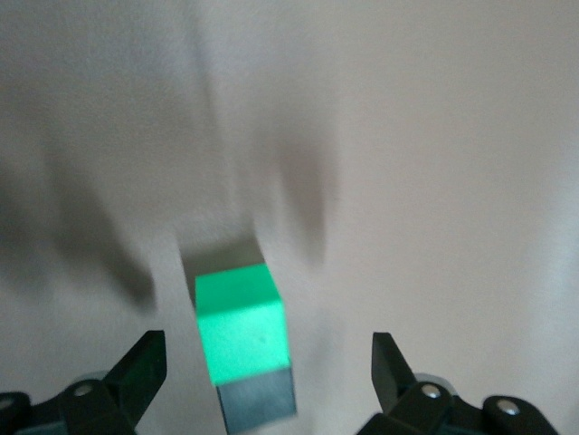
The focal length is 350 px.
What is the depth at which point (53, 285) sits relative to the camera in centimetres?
14.7

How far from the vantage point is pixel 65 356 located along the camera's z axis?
160mm

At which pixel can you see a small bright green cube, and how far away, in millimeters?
[241,328], 134 millimeters

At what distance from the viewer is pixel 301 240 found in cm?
17.6

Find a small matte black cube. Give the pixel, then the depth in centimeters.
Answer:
(258, 402), 15.3 centimeters

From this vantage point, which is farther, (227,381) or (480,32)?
(480,32)

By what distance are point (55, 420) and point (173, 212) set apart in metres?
0.082

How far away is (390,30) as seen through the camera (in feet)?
0.501

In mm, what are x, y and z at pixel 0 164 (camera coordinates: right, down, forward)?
(-107, -21, 127)

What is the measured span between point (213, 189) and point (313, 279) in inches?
2.83

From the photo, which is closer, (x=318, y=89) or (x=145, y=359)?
(x=145, y=359)

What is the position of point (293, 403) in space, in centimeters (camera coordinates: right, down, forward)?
(0.1, 8.3, 15.9)

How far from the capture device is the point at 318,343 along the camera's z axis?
7.98 inches

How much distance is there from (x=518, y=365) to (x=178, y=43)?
31.4 cm

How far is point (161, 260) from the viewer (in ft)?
0.517

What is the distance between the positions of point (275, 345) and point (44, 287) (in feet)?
0.329

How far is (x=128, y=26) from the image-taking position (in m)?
0.124

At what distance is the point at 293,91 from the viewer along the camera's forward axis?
0.150 metres

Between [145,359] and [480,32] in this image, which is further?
[480,32]
